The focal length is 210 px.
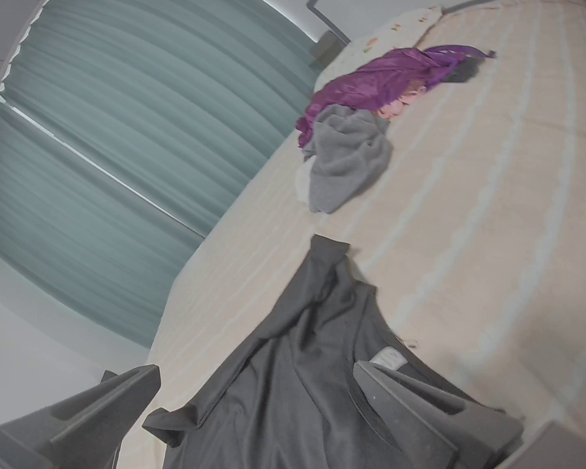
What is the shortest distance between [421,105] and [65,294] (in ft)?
9.499

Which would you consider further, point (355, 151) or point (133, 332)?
point (133, 332)

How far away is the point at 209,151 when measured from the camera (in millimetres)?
1386

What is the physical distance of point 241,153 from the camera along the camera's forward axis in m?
1.458

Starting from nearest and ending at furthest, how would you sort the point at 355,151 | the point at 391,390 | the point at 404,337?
the point at 391,390
the point at 404,337
the point at 355,151

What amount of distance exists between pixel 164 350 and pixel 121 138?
145.9 centimetres

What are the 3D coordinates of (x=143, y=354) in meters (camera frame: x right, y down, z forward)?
(-1.666, 1.353, 1.794)

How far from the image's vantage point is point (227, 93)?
1281mm

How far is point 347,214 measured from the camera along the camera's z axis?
0.345 m

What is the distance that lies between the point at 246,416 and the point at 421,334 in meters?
0.232

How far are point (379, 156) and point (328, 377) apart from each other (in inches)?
12.59

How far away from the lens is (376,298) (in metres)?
0.219

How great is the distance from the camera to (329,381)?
0.557 feet

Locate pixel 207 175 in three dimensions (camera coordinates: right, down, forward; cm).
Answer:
(-60.5, -43.6, 144.5)

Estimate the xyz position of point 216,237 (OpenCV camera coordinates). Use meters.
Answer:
(-0.378, 0.011, 1.023)

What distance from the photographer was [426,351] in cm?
15.0

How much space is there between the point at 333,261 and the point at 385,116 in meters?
0.362

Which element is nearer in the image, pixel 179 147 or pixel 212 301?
pixel 212 301

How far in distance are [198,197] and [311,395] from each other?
61.44 inches

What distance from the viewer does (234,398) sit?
24.8 centimetres

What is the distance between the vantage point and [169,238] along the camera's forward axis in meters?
1.524

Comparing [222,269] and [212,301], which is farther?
[222,269]

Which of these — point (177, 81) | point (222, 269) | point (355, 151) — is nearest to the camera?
point (355, 151)
